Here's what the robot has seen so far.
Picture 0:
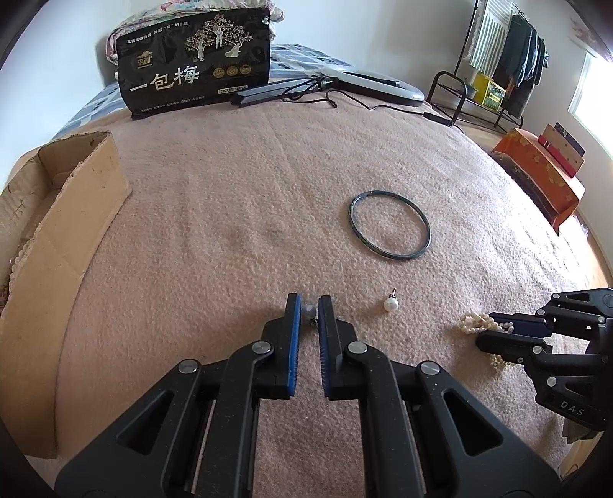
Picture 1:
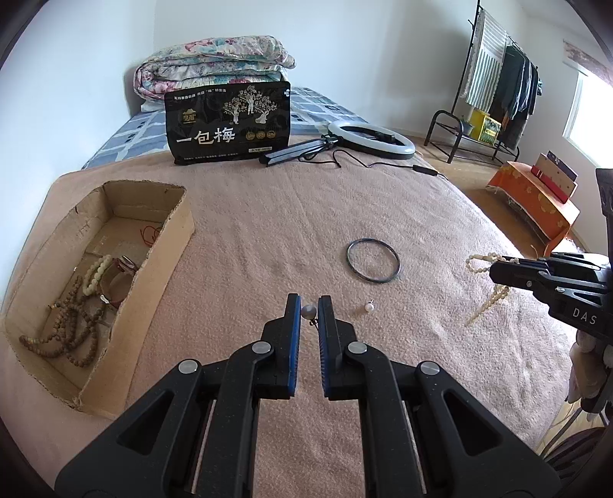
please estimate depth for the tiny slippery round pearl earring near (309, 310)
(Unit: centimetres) 12.3
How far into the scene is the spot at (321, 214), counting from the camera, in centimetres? 33.6
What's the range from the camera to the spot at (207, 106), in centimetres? 34.9
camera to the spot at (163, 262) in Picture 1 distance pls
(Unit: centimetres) 20.0
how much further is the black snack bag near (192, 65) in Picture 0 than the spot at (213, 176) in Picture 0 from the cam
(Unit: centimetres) 5.0
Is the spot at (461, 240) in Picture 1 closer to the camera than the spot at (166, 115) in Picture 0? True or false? false
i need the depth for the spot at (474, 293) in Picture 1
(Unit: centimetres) 26.1
